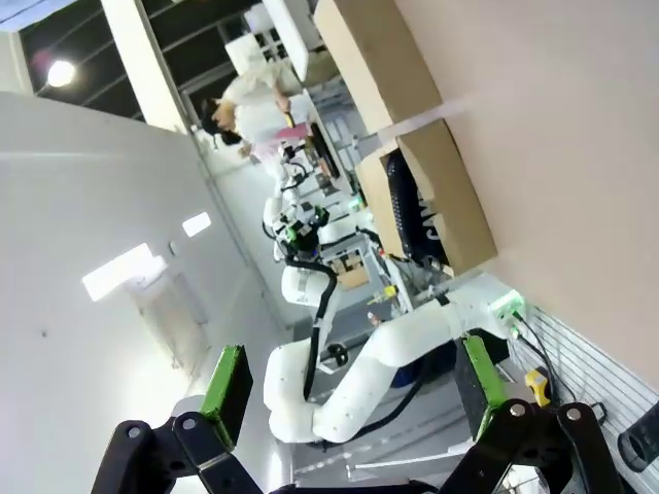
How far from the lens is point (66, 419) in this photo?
4.847 feet

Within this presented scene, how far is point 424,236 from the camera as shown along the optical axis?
65.2 centimetres

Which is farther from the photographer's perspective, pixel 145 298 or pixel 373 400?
pixel 145 298

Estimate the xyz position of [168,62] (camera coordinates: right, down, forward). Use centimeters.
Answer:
(-265.5, -315.5, 523.5)

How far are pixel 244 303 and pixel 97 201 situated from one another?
2.719 metres

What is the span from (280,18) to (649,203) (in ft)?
6.110

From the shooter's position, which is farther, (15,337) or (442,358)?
(442,358)

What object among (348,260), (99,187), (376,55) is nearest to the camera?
(376,55)

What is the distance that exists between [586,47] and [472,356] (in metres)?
0.265

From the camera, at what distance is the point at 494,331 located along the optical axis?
0.887 m

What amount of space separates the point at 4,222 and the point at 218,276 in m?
3.036

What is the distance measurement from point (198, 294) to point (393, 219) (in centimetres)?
334.0

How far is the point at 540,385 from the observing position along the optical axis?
81.0 cm

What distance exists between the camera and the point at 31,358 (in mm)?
1420

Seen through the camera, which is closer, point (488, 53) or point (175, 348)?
point (488, 53)

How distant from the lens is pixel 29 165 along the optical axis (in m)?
1.807

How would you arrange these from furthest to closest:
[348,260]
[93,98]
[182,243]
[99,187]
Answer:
1. [93,98]
2. [182,243]
3. [348,260]
4. [99,187]

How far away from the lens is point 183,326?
3.138m

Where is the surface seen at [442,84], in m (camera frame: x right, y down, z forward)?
(0.163, -0.245, 0.490)

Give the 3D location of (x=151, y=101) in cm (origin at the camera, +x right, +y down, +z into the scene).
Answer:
(-277.3, -237.9, 507.9)

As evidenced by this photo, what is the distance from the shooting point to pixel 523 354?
3.159 ft

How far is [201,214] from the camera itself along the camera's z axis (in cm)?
482.3

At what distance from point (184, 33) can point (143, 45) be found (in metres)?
0.738
